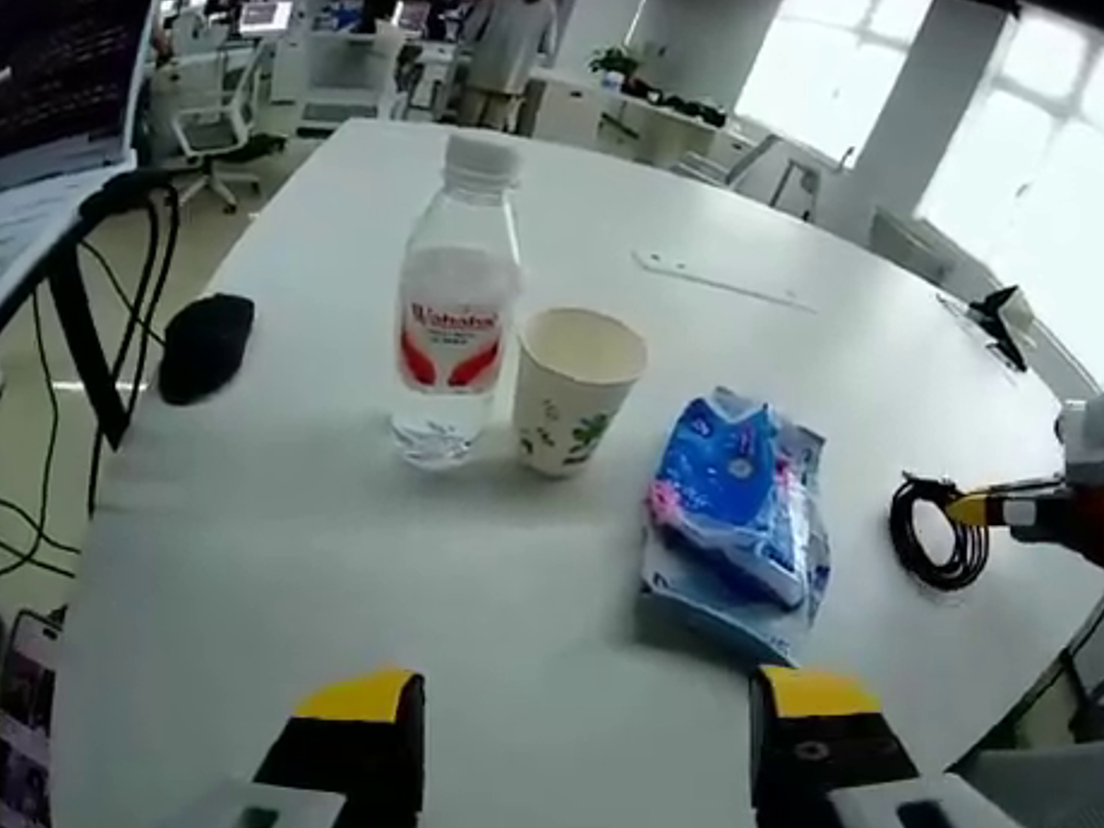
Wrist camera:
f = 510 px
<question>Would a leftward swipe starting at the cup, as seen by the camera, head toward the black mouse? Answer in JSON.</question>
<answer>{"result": "yes"}</answer>
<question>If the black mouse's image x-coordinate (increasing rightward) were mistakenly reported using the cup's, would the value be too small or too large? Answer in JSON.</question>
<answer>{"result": "too large"}</answer>
